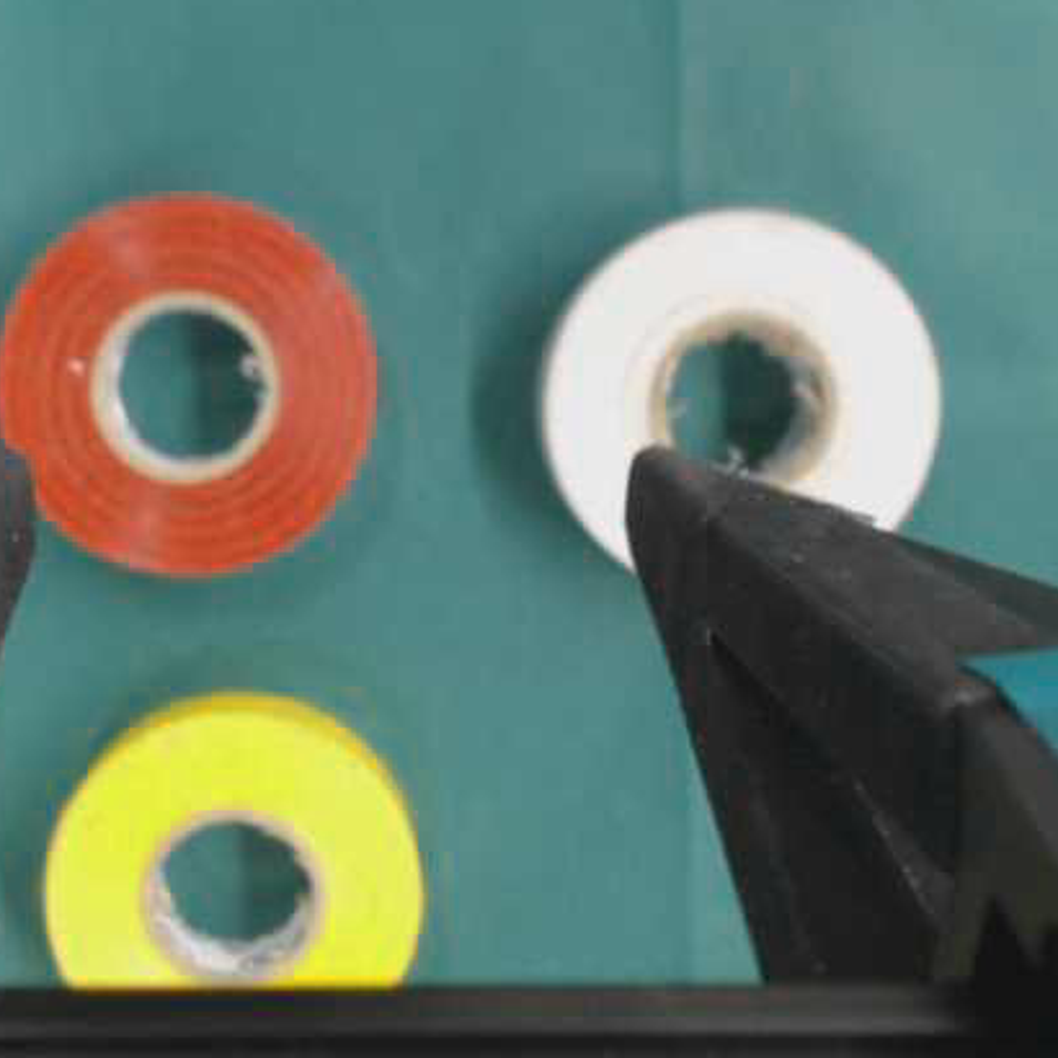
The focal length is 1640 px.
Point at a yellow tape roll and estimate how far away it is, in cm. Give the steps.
Position in the image: (259, 759)
Edges: (52, 839), (414, 839)
Apparent size = 414 − 52 = 362 px
Physical size ≈ 7.1 cm
Depth = focal length × physical size ÷ apparent size = 1640 × 7.1 ÷ 362 = 32.2 cm
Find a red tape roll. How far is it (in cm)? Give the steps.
Position in the image: (143, 259)
Edges: (185, 197), (185, 574)
Apparent size = 574 − 197 = 377 px
Physical size ≈ 7.3 cm
Depth = focal length × physical size ÷ apparent size = 1640 × 7.3 ÷ 377 = 31.8 cm
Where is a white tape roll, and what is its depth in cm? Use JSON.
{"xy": [767, 277], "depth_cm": 31.8}
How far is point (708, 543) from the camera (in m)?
0.139
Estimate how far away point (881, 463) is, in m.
0.319
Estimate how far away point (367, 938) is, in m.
0.325
